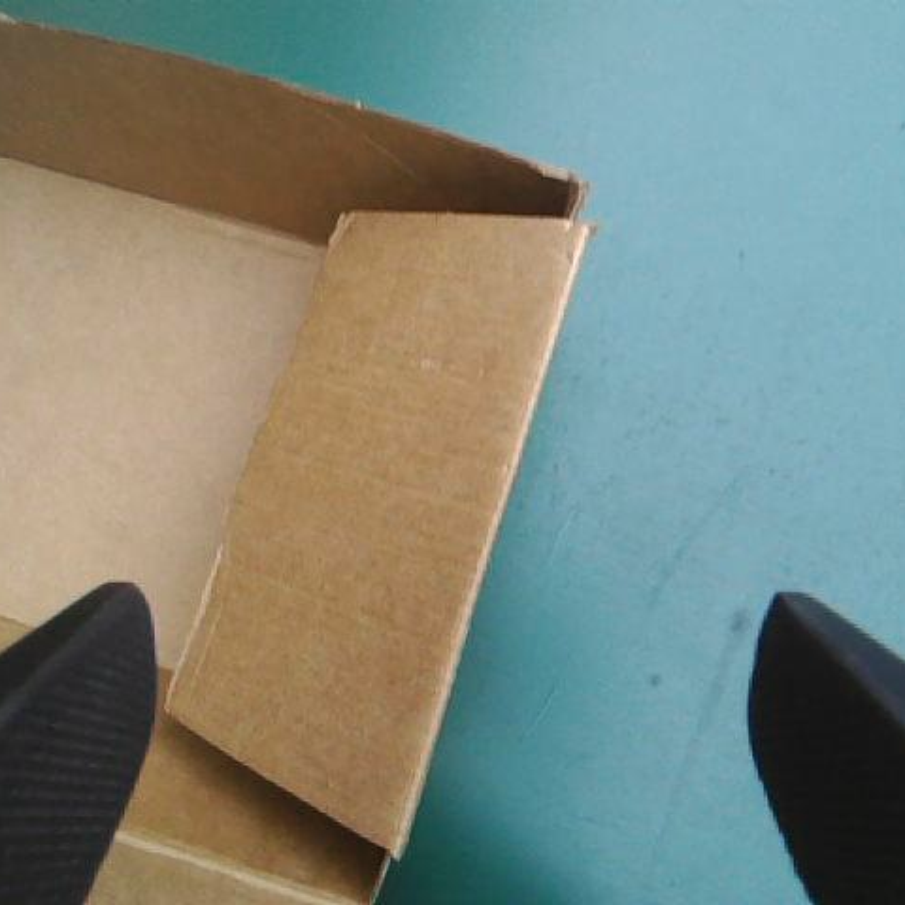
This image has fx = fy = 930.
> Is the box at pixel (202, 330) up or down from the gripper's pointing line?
down
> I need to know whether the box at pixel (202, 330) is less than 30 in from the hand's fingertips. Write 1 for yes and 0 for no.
1
